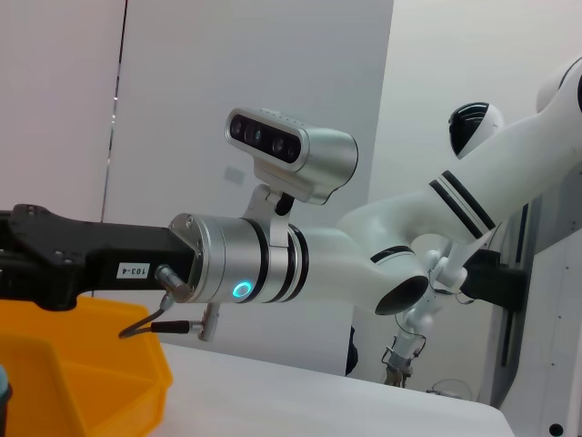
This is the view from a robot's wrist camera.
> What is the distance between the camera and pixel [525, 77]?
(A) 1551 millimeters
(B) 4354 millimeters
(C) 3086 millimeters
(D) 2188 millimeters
D
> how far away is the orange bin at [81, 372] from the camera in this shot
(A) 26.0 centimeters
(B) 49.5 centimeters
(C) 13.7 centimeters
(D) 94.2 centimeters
B
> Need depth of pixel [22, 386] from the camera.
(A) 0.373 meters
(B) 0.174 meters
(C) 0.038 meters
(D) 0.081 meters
A
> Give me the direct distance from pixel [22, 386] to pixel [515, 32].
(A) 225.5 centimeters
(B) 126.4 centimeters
A
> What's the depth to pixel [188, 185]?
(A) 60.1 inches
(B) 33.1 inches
B
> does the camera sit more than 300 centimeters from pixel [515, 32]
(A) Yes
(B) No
B
